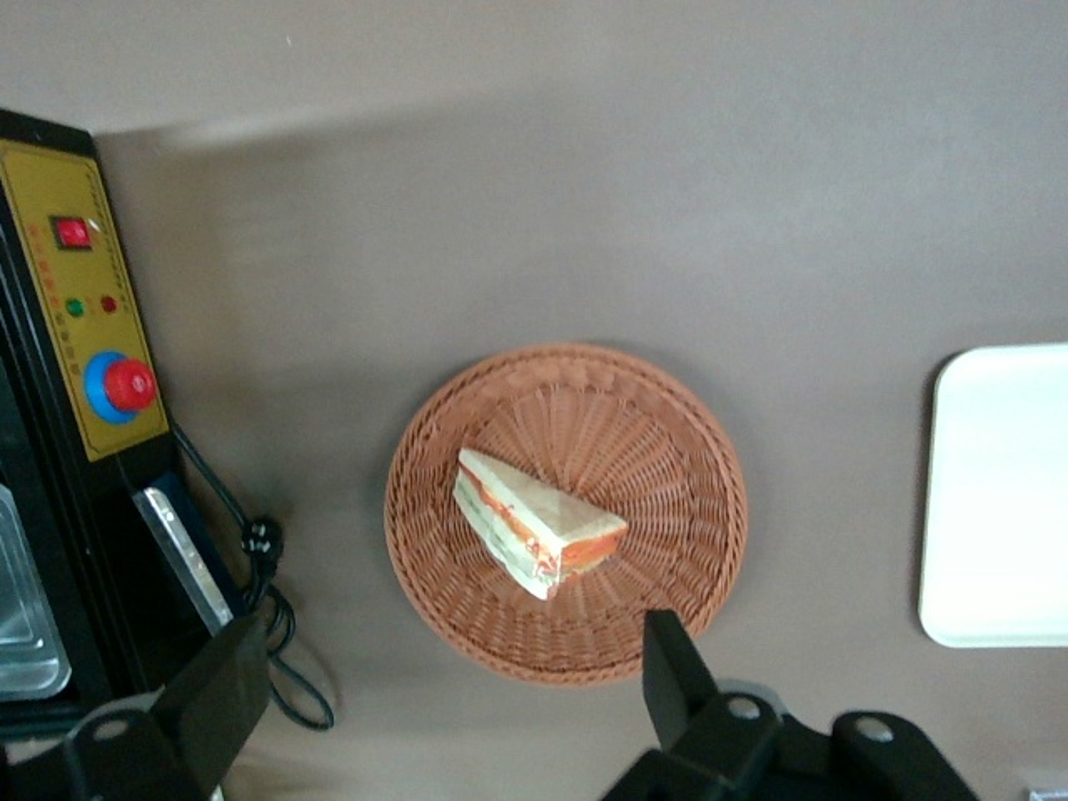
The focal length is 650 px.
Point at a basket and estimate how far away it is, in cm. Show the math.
Pixel: (668, 453)
Edges: (384, 514), (746, 514)
Size in the image = 746 - 384 = 362 px
Real size ~ 29.8 cm
Depth = focal length * real size / size in the image = 650 * 29.8 / 362 = 53.5 cm
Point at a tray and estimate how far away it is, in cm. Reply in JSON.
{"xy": [1000, 501], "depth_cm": 54.6}
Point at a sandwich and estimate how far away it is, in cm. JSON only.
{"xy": [536, 521], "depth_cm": 46.2}
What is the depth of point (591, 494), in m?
0.562
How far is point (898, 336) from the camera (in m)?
0.529
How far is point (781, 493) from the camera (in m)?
0.563
